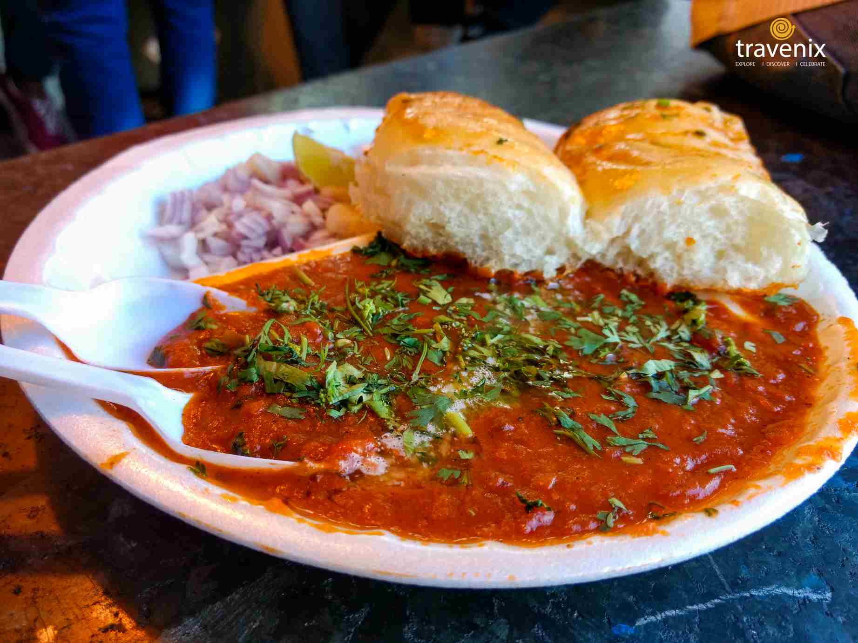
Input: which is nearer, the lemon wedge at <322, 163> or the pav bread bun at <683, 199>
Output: the pav bread bun
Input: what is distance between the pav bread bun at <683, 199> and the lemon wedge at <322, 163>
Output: 11.8 centimeters
